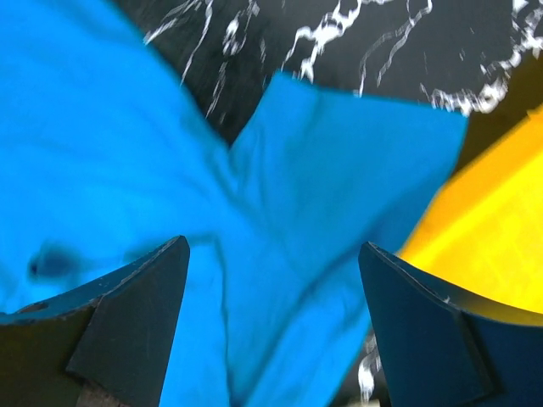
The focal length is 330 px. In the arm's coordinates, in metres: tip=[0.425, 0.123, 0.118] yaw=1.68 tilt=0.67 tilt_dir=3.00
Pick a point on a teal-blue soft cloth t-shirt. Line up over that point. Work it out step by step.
Teal-blue soft cloth t-shirt: at (115, 167)
Going straight down, the gripper lands at: (246, 203)
Offset right in the image: about -0.088 m
Offset up in the image: about 0.030 m
Image right, in the arm's axes = (cos(yaw), sin(yaw)) = (cos(1.68), sin(1.68)) = (-0.109, 0.994)
Image up, in the arm's axes = (-sin(yaw), cos(yaw)) = (-0.994, -0.109)
Move = offset right * image right + offset up * image up = -0.088 * (-0.109, 0.994) + 0.030 * (-0.994, -0.109) = (-0.020, -0.091) m
Target = tip + move = (0.425, 0.123) + (-0.020, -0.091) = (0.405, 0.032) m
Length of the move = sqrt((-0.020)^2 + (-0.091)^2) = 0.093 m
Lined up before the move (within 0.02 m)? 0.093 >= 0.02, so no
